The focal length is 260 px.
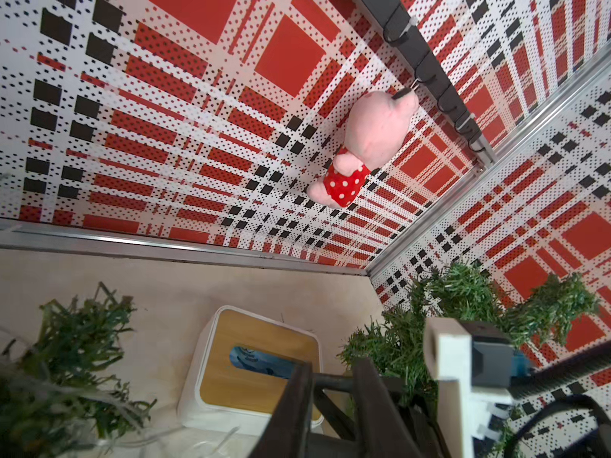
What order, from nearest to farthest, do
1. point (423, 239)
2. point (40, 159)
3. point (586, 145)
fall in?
point (40, 159)
point (586, 145)
point (423, 239)

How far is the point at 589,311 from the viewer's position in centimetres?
23.9

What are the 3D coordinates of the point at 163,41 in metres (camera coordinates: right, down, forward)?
(-0.150, -0.187, 0.291)

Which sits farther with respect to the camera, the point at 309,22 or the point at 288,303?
the point at 288,303

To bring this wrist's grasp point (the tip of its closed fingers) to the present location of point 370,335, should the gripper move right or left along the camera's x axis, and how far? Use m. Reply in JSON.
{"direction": "right", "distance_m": 0.073}

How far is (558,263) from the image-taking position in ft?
1.66

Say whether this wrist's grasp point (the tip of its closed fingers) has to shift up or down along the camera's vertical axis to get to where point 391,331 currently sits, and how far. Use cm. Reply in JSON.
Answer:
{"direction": "down", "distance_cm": 7.4}

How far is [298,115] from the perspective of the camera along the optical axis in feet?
1.31

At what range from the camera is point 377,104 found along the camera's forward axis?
1.094 feet

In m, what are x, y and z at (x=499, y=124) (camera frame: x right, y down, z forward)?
(0.447, -0.224, 0.546)

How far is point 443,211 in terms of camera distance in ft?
2.28

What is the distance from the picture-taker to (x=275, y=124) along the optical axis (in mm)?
400

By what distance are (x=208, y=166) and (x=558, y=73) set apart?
0.72 meters

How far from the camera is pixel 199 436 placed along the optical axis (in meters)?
0.32

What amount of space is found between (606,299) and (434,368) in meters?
0.59

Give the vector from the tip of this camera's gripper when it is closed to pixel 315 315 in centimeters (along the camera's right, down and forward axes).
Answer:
(1.5, 12.6, 46.5)

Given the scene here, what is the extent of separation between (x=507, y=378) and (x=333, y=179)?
30.4cm

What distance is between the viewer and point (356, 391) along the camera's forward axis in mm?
82

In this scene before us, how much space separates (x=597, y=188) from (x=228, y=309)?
74.6 centimetres

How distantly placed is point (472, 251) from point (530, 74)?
386mm

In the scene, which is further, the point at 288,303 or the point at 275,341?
the point at 288,303

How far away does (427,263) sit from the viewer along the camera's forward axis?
2.390 feet

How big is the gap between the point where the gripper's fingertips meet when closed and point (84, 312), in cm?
11.3

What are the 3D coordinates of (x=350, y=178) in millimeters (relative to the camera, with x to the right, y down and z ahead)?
(70, -72, 384)

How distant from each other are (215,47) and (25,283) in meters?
0.33

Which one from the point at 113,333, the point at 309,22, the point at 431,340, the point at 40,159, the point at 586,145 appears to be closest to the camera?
the point at 113,333
